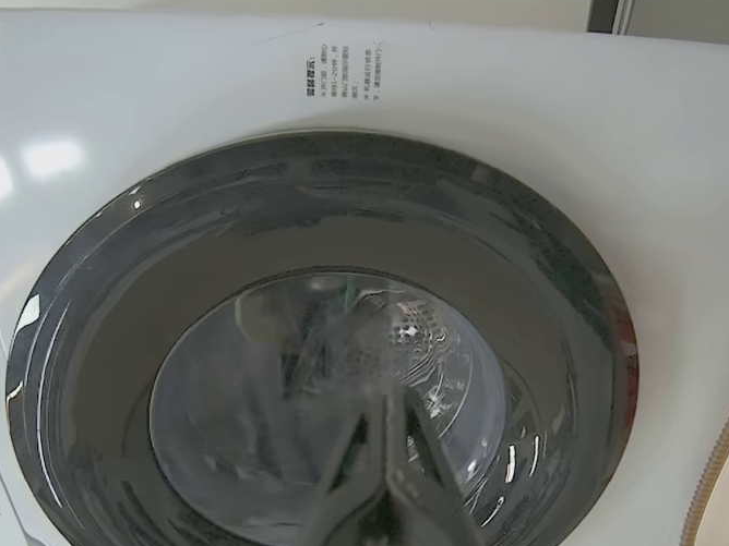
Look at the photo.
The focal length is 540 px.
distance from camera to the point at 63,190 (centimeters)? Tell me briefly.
Measured from the camera, the point at 63,190 is 33.7 cm away.
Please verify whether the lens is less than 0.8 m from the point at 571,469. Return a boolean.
true
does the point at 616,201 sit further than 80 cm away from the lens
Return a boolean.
false
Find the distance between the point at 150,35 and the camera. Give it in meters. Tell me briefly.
Looking through the camera, the point at 150,35 is about 0.303 m away.
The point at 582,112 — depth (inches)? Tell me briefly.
From where the picture was taken, the point at 582,112 is about 13.8 in away.
